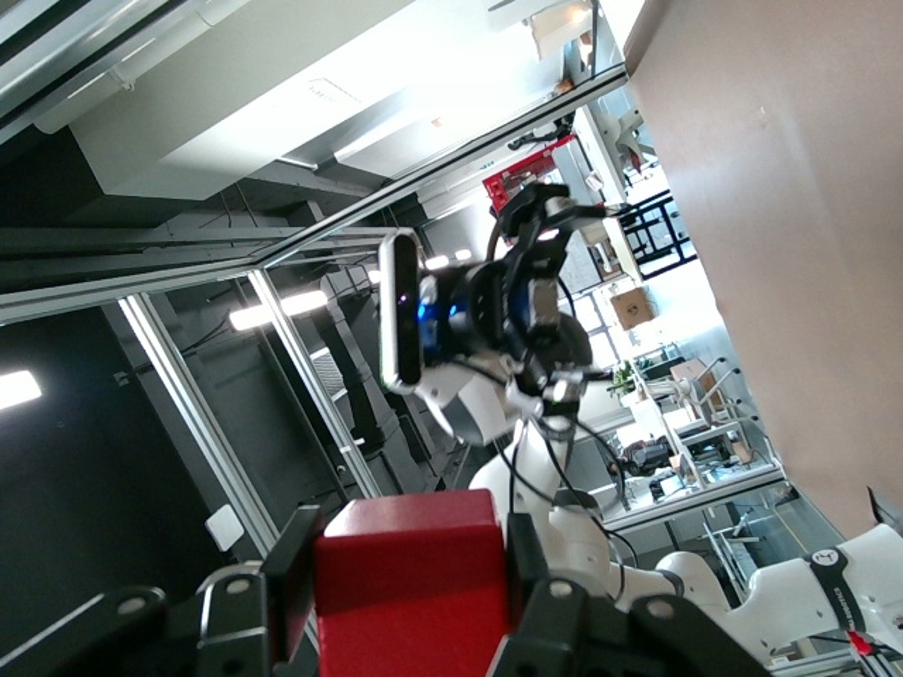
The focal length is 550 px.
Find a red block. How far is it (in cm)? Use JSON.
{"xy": [412, 584], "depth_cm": 13.8}
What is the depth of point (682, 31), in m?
0.919
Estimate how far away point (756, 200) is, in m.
0.902
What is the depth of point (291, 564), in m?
0.126
